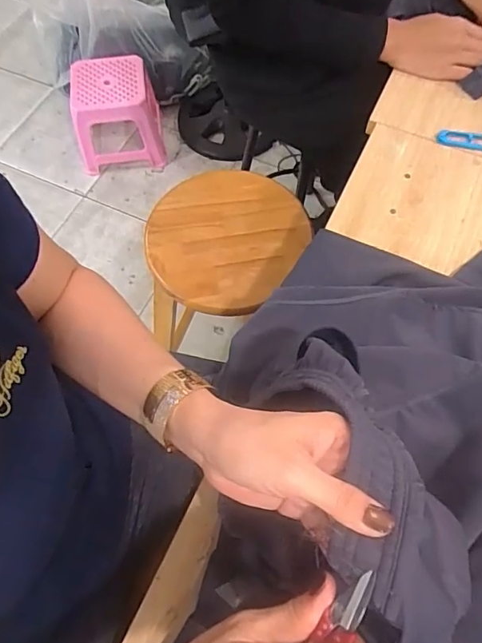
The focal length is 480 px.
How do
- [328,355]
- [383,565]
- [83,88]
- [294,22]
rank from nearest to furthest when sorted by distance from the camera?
1. [383,565]
2. [328,355]
3. [294,22]
4. [83,88]

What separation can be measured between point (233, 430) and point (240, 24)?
0.688 m

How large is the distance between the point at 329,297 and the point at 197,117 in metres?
1.317

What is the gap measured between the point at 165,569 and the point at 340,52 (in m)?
0.740

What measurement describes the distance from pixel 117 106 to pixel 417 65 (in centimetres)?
95.3

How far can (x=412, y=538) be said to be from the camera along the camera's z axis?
254mm

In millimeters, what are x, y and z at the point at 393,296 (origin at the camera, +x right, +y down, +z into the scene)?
(177, -29, 554)

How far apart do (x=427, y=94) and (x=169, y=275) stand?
1.613 ft

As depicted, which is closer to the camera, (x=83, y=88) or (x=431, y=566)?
(x=431, y=566)

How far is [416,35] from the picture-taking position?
702 mm

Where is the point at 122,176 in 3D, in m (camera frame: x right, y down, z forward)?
(-0.396, -0.485, 1.596)

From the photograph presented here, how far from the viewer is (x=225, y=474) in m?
0.286

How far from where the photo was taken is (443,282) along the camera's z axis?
1.836ft

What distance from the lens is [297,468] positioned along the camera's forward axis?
26.3cm

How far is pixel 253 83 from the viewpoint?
849mm

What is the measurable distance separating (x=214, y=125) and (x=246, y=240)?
101.3cm

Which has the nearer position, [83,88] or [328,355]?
[328,355]

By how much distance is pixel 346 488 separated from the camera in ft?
0.877

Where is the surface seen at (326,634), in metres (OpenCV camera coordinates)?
(0.045, 0.166, 0.262)

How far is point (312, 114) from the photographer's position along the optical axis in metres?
0.819

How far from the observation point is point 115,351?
0.342m

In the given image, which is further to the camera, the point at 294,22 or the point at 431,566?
the point at 294,22

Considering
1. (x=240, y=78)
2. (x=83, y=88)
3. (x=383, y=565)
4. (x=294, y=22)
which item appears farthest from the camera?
(x=83, y=88)
